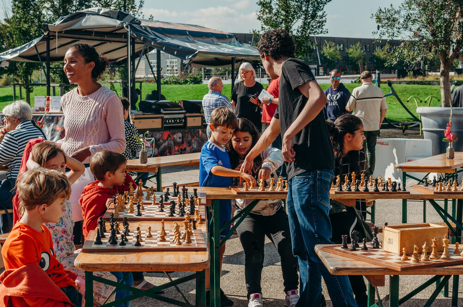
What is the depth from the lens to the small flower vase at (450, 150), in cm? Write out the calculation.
Edges: (450, 141), (450, 158)
True span across the view ~ 22.5 cm
Apparent span = 158 - 141 = 17 px
Focal length ~ 480 px
Distance from the camera = focal length * true span / apparent span = 480 * 22.5 / 17 = 635.3 cm
